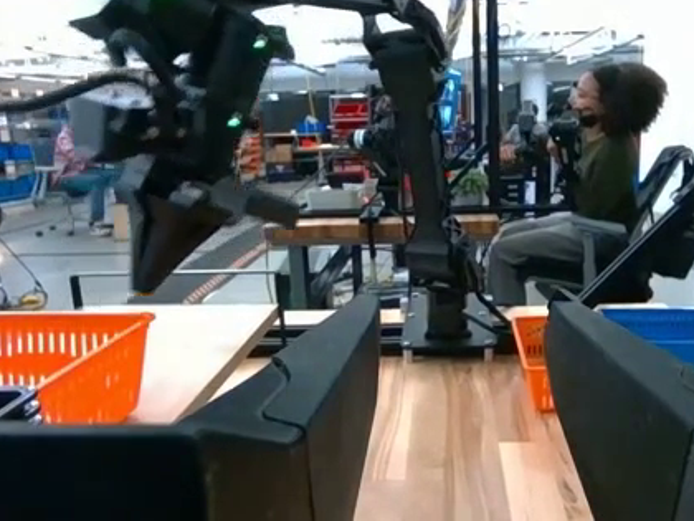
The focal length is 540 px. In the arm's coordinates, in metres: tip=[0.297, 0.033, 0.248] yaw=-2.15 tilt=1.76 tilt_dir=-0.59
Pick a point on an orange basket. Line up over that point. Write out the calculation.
Orange basket: at (48, 339)
Spot straight below the gripper: below the image
Gap right in the image ~ -0.259 m
Gap up in the image ~ 0.226 m
Image right, in the arm's axes = (cos(yaw), sin(yaw)) = (cos(-2.15), sin(-2.15)) = (-0.547, -0.837)
Image up, in the arm's axes = (-sin(yaw), cos(yaw)) = (0.837, -0.547)
Move = gap right * image right + gap up * image up = -0.259 * (-0.547, -0.837) + 0.226 * (0.837, -0.547) = (0.331, 0.093) m
Target = tip + move = (0.297, 0.033) + (0.331, 0.093) = (0.628, 0.126) m
Length of the move = sqrt(0.331**2 + 0.093**2) = 0.344 m
Lined up to begin with (within 0.02 m)? 0.344 >= 0.02, so no
